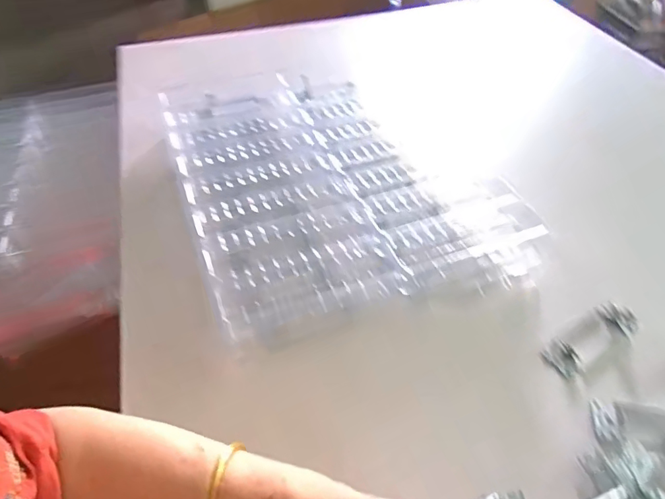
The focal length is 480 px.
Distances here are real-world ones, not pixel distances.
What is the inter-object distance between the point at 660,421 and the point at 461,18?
0.854 meters

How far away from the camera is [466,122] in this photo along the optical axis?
1.094 m

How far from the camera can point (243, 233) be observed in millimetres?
508

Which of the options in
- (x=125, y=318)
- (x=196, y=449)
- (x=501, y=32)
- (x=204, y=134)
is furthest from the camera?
(x=501, y=32)

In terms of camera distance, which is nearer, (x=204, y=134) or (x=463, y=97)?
(x=204, y=134)

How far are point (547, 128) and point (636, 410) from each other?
778 millimetres

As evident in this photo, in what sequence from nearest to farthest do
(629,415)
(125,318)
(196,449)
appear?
(196,449) → (629,415) → (125,318)

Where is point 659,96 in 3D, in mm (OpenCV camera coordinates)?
(601, -282, 883)

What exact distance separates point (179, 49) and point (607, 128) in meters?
0.854

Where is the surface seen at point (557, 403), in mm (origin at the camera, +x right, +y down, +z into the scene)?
(194, 133, 414)

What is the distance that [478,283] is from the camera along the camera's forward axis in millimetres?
478

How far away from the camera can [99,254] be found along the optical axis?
660mm

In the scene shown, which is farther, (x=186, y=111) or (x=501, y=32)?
(x=501, y=32)

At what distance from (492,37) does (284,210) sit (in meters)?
0.721

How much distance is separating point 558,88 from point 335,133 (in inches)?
23.67

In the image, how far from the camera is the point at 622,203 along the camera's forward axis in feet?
3.272

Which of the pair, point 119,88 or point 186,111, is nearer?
point 186,111

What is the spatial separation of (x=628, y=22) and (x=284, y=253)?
2.088 m

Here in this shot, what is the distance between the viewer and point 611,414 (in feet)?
1.337

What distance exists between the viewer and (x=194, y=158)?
590 mm

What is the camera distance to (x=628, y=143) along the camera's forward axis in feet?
3.134

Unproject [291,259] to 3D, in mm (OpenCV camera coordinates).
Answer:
(-40, 9, 476)

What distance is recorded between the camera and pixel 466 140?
109.4 cm
